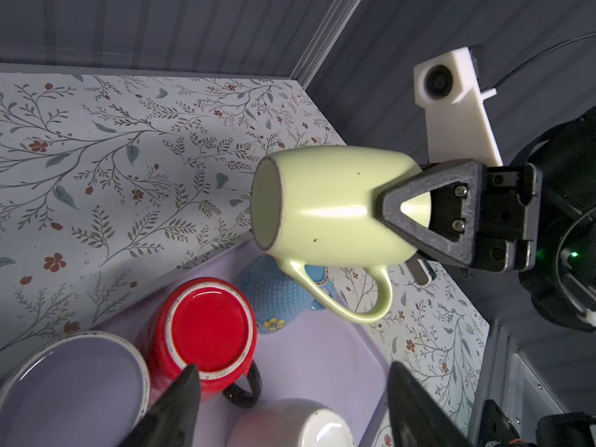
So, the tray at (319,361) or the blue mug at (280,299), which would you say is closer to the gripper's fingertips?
the blue mug
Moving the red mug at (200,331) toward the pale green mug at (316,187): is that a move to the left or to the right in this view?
right
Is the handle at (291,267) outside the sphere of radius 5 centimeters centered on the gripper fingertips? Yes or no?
yes
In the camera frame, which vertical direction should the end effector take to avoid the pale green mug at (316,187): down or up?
down
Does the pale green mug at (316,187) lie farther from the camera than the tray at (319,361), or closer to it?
closer
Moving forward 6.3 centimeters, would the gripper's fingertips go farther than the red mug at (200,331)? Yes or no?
no
